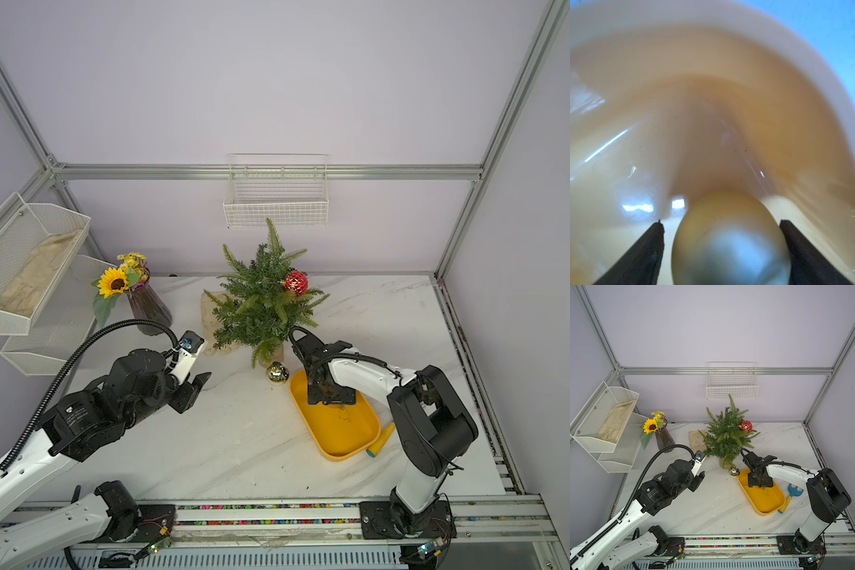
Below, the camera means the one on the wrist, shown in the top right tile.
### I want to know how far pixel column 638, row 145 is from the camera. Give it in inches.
about 3.9 inches

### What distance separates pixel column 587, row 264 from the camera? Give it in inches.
about 4.3 inches

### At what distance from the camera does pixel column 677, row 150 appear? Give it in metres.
about 0.101 metres

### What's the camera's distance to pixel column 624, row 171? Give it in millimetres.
about 101 millimetres

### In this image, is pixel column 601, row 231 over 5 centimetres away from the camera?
yes

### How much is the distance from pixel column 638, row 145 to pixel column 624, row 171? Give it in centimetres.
about 1.8 centimetres

